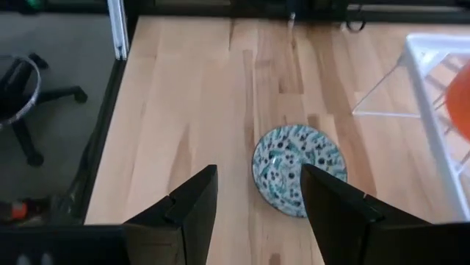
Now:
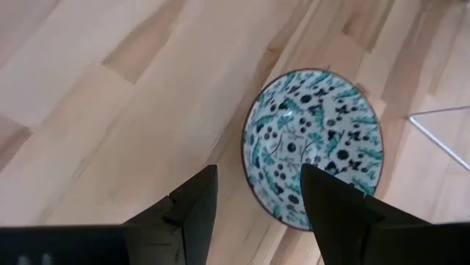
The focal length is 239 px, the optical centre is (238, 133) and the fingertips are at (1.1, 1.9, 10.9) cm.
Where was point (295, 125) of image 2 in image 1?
[285, 162]
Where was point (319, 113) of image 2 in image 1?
[293, 147]
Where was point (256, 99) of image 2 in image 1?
[252, 163]
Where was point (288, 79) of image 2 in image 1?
[261, 143]
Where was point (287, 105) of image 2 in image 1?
[273, 154]
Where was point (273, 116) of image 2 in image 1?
[269, 165]
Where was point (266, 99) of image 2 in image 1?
[258, 159]
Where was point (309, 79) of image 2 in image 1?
[273, 135]
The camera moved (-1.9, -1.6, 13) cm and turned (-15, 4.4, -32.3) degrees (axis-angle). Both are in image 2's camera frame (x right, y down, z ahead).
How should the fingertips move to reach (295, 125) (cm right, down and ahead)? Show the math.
Match in image 1: (285, 162)
Lens distortion: small
Without the rotation = (285, 162) rotated by (15, -4.4, 32.3) degrees = (261, 118)
Parallax in x = 261 - 295 = -34 px
Pixels from centre = 261 - 238 = 23 px
Depth = (focal length * move right - pixels from centre * move ahead) / parallax = (239 * (-1.9) - 23 * 13) / (-34) = (-454.1 - 299) / (-34) = -753.1 / (-34) = 22.2 cm
Right of the camera = (x - centre x) * depth / focal length = (295 - 238) * 22.2 / 239 = 5.3 cm
Down from the camera = (y - centre y) * depth / focal length = (125 - 133) * 22.2 / 239 = -0.7 cm
From the fingertips = (right, down, depth) - fingertips = (5.3, -0.7, 22.2) - (1.1, 1.9, 10.9) = (4.2, -2.6, 11.3) cm
Would closing now pinch that exact spot? no
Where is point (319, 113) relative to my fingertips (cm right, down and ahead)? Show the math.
Match in image 1: (293, 147)
Lens distortion: small
Without the rotation = (293, 147) rotated by (15, -4.4, 32.3) degrees = (276, 110)
Parallax in x = 276 - 319 = -43 px
Pixels from centre = 276 - 238 = 38 px
Depth = (focal length * move right - pixels from centre * move ahead) / parallax = (239 * (-1.9) - 38 * 13) / (-43) = (-454.1 - 494) / (-43) = -948.1 / (-43) = 22.0 cm
Right of the camera = (x - centre x) * depth / focal length = (319 - 238) * 22.0 / 239 = 7.5 cm
Down from the camera = (y - centre y) * depth / focal length = (113 - 133) * 22.0 / 239 = -1.8 cm
From the fingertips = (right, down, depth) - fingertips = (7.5, -1.8, 22.0) - (1.1, 1.9, 10.9) = (6.4, -3.7, 11.1) cm
Would closing now pinch that exact spot? no
